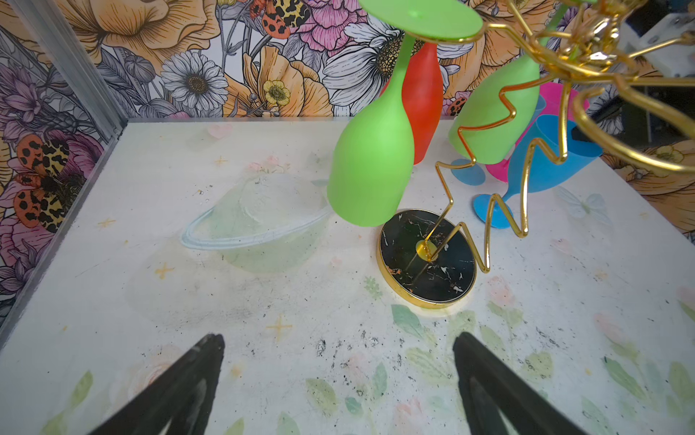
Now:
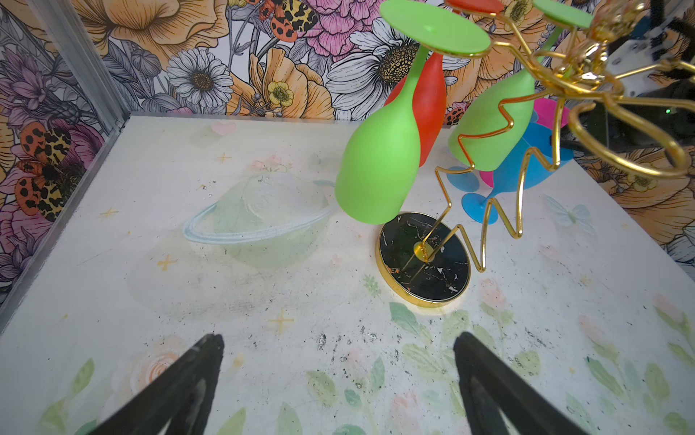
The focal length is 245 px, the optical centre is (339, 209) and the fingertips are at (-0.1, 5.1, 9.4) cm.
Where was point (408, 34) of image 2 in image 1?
[390, 22]
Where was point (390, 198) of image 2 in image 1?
[384, 197]
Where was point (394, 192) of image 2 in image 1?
[389, 190]
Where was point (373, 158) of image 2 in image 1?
[364, 155]
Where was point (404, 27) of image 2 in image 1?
[385, 15]
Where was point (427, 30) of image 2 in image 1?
[412, 16]
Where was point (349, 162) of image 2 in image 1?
[340, 161]
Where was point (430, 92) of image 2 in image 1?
[425, 83]
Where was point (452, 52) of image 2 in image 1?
[440, 39]
